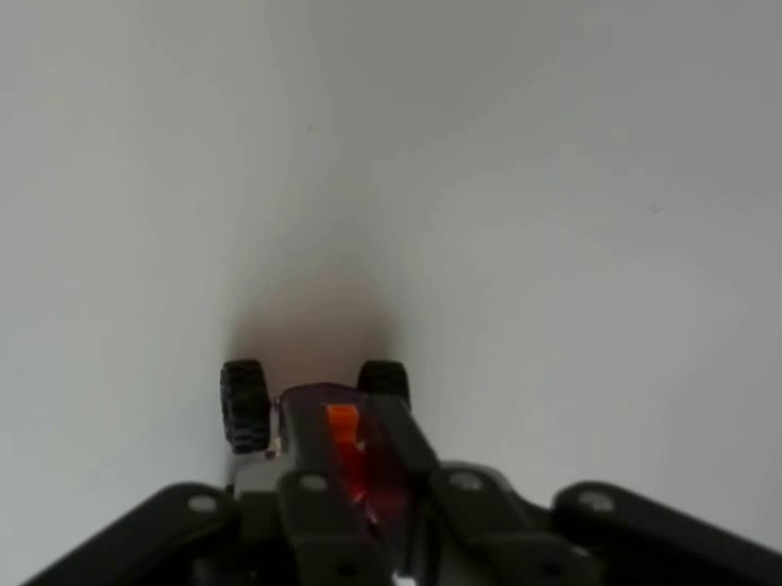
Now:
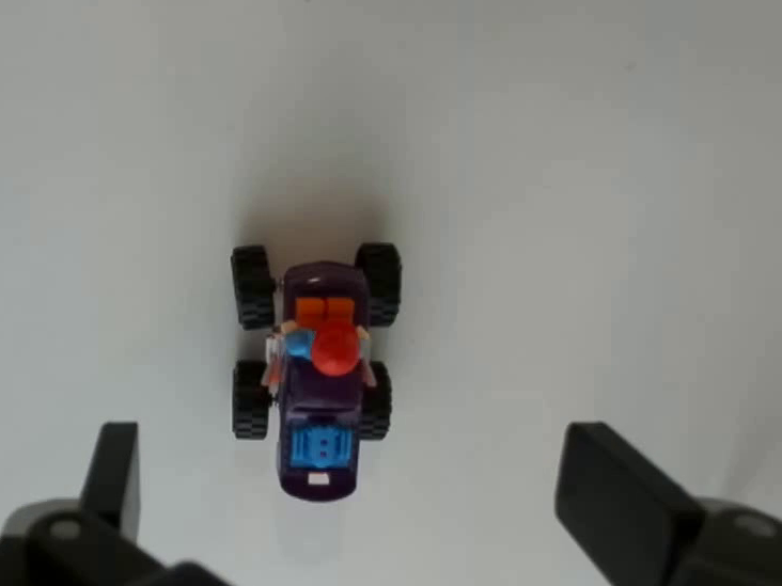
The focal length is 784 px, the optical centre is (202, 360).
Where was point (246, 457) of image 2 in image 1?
out of view
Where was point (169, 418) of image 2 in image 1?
hidden
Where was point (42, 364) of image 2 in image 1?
[8, 490]
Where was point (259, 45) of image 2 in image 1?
[252, 149]
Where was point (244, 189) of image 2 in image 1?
[235, 302]
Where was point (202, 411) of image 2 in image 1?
hidden
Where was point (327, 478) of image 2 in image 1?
out of view
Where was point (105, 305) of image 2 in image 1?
[79, 426]
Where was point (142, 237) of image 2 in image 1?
[122, 352]
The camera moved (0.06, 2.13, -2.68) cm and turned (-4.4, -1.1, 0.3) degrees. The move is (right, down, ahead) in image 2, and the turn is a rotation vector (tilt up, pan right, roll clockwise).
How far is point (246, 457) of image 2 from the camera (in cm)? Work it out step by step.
In image 1: out of view, so can't triangulate
Estimated depth ~ 29.3 cm
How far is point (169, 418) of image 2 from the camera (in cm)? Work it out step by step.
In image 1: hidden, so can't triangulate
Estimated depth ~ 28.9 cm
